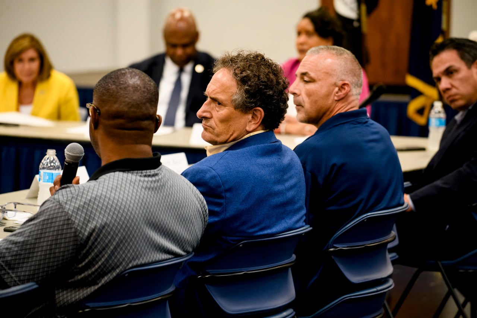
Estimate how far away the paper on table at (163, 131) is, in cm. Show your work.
Edges: (154, 133), (174, 131)
True size: about 13.9 cm
Size in the image = sqrt((174 - 154)^2 + (133 - 131)^2) = 20 px
Focal length: about 1120 px
Distance from the camera = focal length * true size / size in the image = 1120 * 13.9 / 20 = 778.4 cm
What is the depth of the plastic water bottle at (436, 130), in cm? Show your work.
Edges: (437, 100), (435, 152)
True size: about 33.6 cm
Size in the image = sqrt((437 - 435)^2 + (152 - 100)^2) = 52 px
Distance from the camera = focal length * true size / size in the image = 1120 * 33.6 / 52 = 723.7 cm
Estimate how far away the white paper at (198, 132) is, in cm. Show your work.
Edges: (200, 123), (200, 146)
True size: about 14.2 cm
Size in the image = 146 - 123 = 23 px
Distance from the camera = focal length * true size / size in the image = 1120 * 14.2 / 23 = 691.5 cm
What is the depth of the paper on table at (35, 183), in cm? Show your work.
Edges: (25, 196), (89, 176)
True size: about 25.3 cm
Size in the image = sqrt((89 - 25)^2 + (196 - 176)^2) = 67 px
Distance from the camera = focal length * true size / size in the image = 1120 * 25.3 / 67 = 422.9 cm
